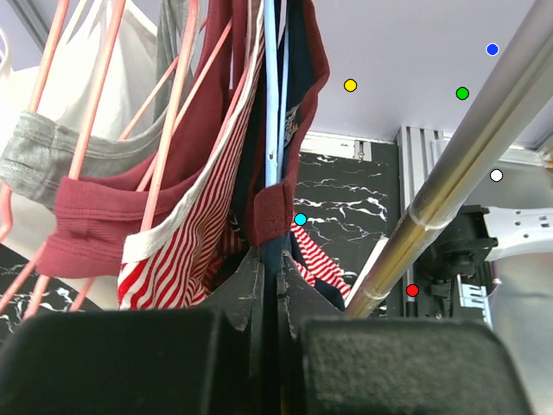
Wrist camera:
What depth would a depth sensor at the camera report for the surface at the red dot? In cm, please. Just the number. 55.0
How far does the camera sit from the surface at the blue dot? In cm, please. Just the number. 55.6
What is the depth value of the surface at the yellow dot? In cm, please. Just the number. 66.0
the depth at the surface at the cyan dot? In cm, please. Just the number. 60.6
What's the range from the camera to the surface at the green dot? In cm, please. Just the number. 64.1
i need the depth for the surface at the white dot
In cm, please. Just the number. 67.5
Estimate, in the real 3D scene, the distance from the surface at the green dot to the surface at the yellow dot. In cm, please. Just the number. 21.3
